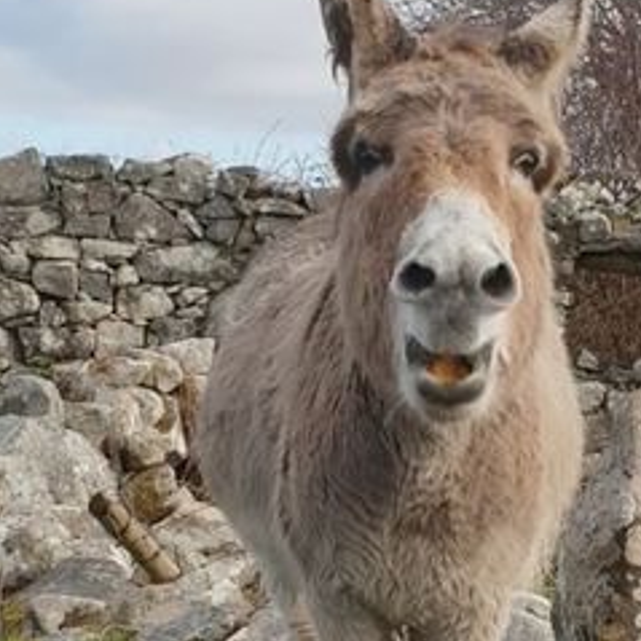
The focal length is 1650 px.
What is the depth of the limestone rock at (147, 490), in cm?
418.0
